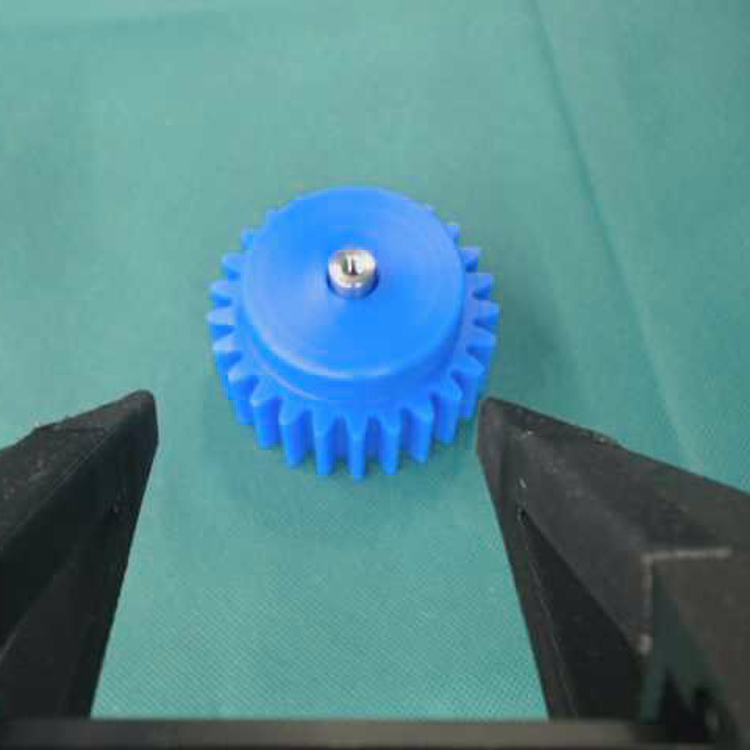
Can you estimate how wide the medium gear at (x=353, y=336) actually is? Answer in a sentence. Measured across, the medium gear at (x=353, y=336) comes to 7.9 cm.
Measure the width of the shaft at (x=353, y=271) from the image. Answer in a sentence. Measured across, the shaft at (x=353, y=271) comes to 1.3 cm.
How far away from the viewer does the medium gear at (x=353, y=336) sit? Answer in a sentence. Looking through the camera, the medium gear at (x=353, y=336) is about 25.7 cm away.
